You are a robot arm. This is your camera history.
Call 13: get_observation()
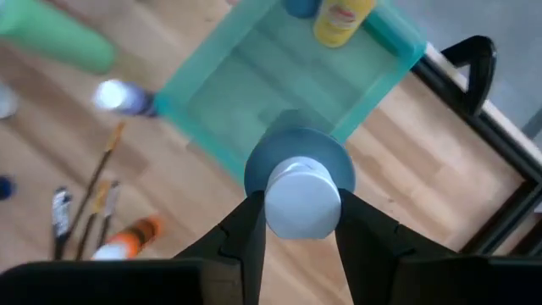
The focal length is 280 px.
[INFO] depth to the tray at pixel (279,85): 14 inches
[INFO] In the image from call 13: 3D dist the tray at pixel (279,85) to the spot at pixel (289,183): 11 inches
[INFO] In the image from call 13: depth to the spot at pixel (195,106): 14 inches
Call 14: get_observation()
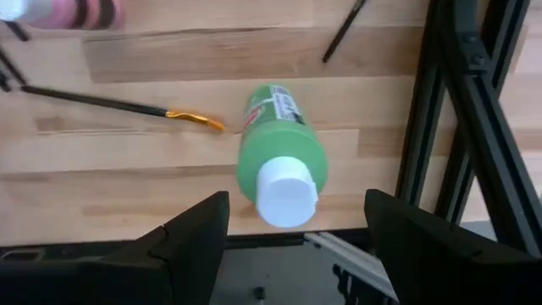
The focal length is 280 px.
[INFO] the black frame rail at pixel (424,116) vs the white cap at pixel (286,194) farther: the black frame rail
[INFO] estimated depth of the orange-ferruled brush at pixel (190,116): 10 inches
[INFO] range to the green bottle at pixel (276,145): 5 inches
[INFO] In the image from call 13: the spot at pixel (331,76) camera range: 14 inches
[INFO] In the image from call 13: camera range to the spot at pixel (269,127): 14 inches
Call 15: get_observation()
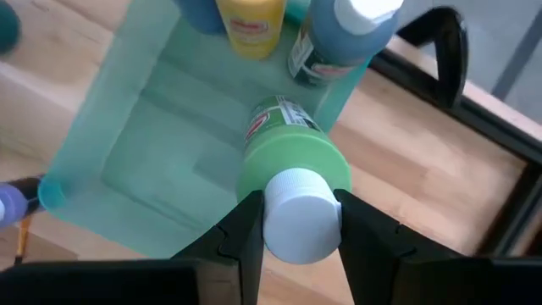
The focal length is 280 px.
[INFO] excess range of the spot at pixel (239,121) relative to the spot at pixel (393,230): 8 inches
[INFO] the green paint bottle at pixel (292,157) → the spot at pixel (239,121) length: 7 inches
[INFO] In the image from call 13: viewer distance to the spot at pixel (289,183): 3 inches
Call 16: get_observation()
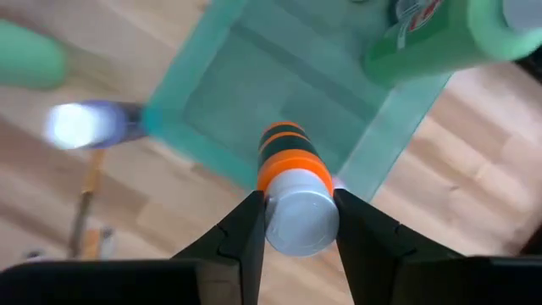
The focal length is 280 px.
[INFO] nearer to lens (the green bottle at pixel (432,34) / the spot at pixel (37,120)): the green bottle at pixel (432,34)
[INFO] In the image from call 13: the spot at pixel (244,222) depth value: 3 inches
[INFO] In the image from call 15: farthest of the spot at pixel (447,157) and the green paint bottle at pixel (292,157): the spot at pixel (447,157)
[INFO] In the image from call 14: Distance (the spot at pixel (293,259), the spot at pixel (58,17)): 13 inches
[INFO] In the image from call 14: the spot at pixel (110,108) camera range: 10 inches
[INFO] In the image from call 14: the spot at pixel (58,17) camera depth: 6 inches
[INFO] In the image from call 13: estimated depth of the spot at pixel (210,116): 14 inches
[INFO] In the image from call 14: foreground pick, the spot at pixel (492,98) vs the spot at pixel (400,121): the spot at pixel (492,98)
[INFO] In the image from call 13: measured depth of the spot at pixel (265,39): 14 inches
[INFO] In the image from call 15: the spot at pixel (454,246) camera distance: 12 inches
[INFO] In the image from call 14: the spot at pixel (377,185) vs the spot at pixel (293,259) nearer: the spot at pixel (377,185)
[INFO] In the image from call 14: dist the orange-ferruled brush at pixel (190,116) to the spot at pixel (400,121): 8 inches
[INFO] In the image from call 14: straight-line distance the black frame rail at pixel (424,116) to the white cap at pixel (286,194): 8 inches
